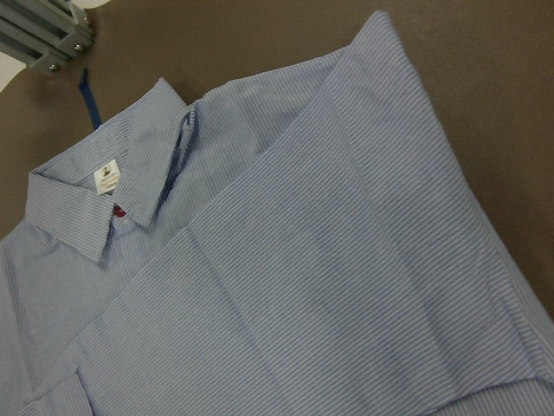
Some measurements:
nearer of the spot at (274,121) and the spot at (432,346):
the spot at (432,346)
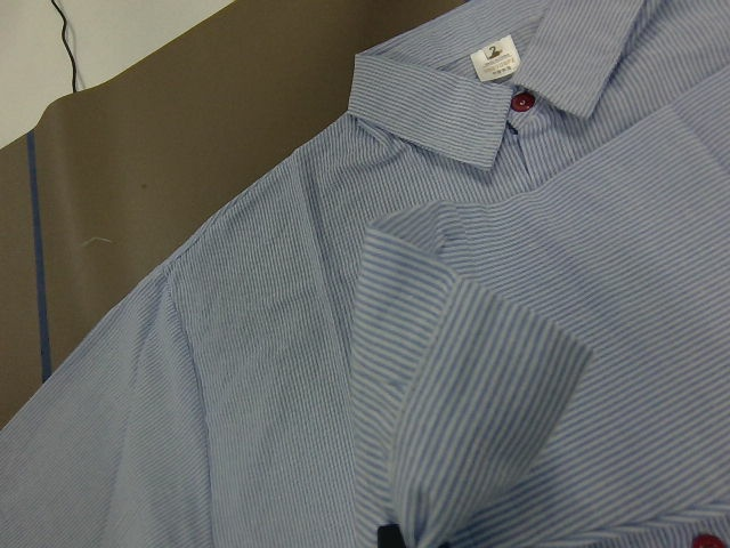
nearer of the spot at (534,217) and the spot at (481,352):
the spot at (481,352)
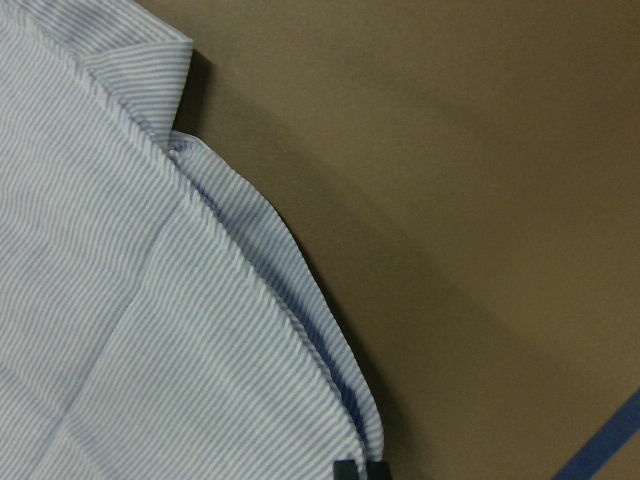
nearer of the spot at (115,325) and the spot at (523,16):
the spot at (523,16)
